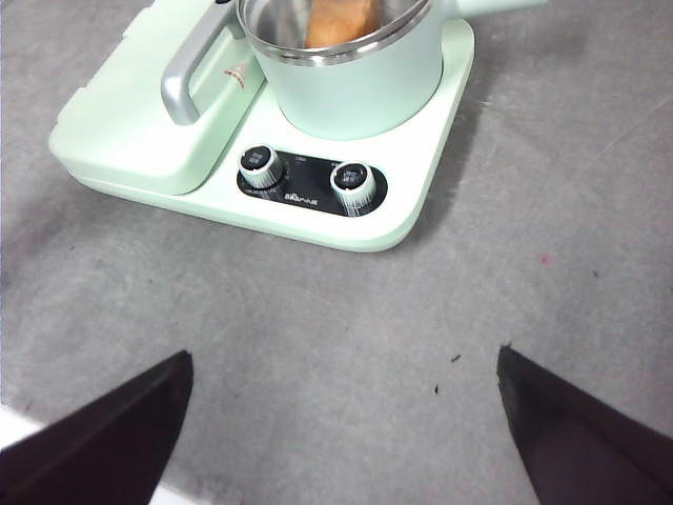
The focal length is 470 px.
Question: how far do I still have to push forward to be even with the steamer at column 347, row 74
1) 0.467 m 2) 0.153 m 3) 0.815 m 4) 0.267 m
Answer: 4

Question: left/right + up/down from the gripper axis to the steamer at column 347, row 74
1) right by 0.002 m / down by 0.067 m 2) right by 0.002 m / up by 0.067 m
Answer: 2

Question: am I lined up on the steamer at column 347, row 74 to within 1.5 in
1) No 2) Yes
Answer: 1

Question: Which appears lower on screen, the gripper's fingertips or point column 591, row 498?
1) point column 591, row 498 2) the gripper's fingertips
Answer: 1

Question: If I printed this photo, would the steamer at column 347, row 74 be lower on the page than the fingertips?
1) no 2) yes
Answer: 1

